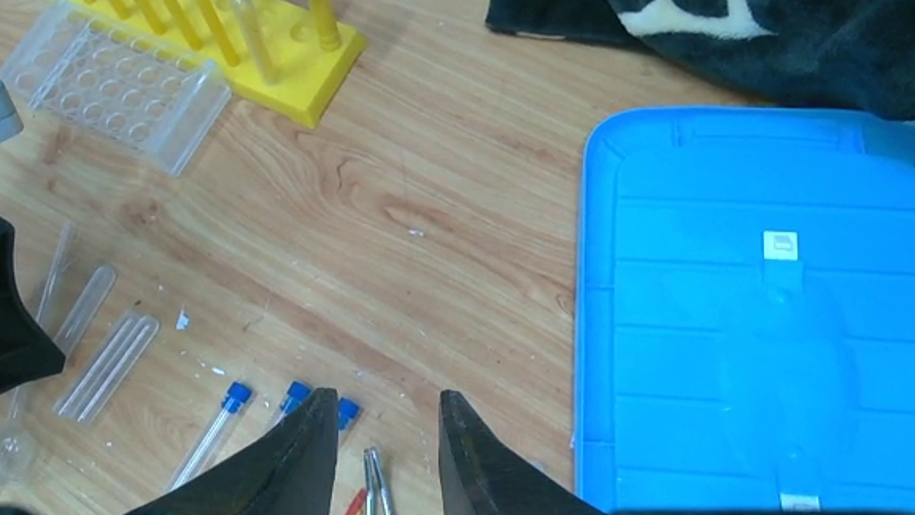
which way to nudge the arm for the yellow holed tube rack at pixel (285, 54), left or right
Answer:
From what I can see, left.
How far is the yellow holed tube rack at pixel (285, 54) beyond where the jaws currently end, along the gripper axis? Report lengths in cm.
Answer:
33.7 cm along the approach axis.
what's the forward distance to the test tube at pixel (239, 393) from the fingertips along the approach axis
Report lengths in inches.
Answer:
Around 5.0 in forward.
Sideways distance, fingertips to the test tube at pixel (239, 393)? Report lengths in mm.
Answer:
About 98 mm to the left.
